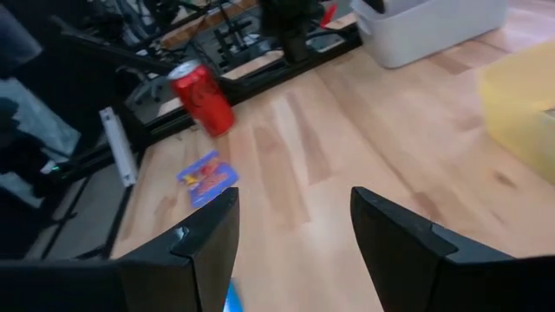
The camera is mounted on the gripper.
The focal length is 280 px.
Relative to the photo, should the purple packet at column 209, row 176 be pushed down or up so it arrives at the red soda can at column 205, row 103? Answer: up
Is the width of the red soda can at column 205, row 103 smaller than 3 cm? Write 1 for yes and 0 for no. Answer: 0
